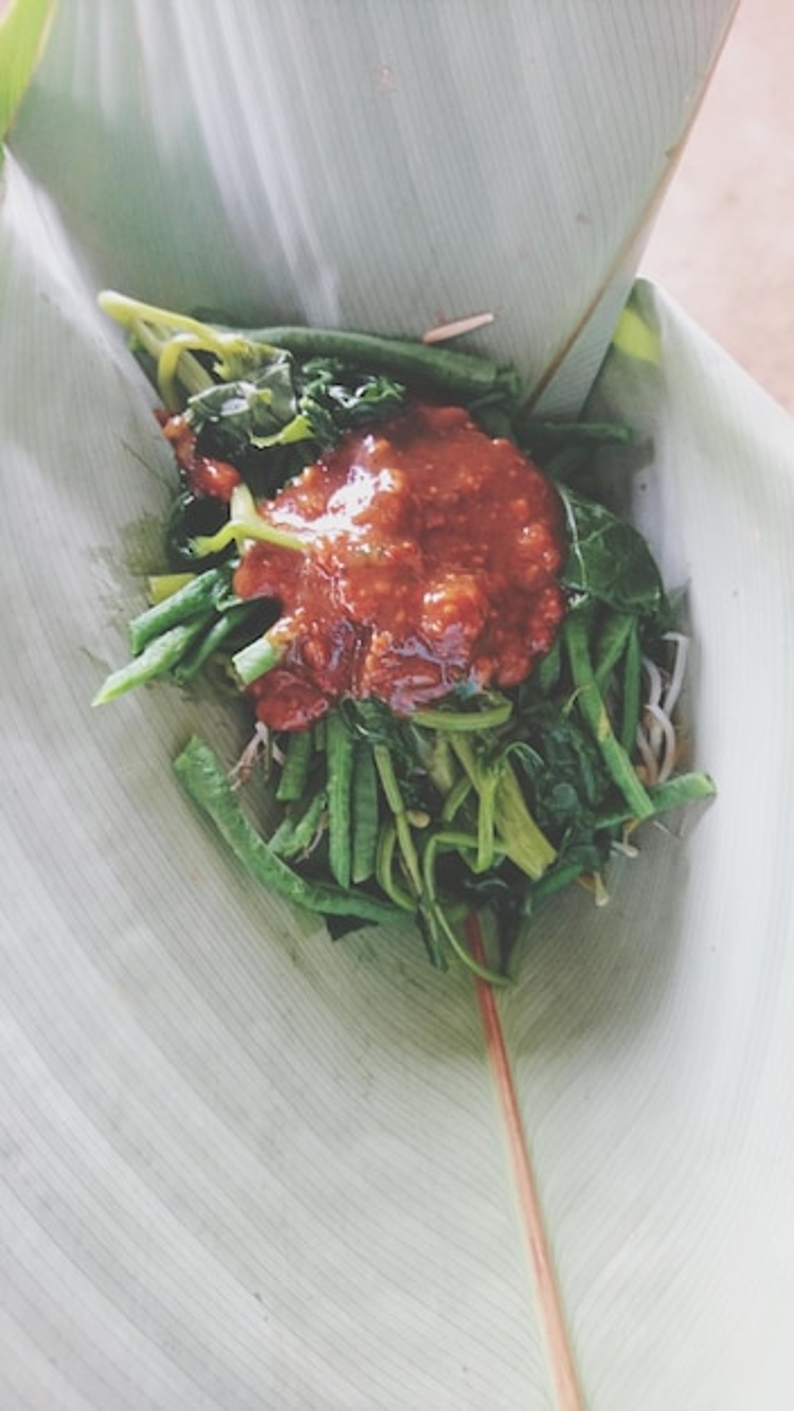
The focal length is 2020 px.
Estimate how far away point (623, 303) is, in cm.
47.2
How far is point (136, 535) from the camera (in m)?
0.46
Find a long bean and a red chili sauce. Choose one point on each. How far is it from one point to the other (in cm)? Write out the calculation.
Long bean: pixel (258, 850), depth ≈ 44.8 cm
Red chili sauce: pixel (407, 569), depth ≈ 44.2 cm
Difference in the image plane ≈ 7.0 cm
Depth difference = 44.8 − 44.2 = 0.6 cm
Straight-line distance = √(difference in the image plane² + depth difference²) = √(7.0² + 0.6²) = 7.0 cm
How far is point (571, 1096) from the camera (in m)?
0.46
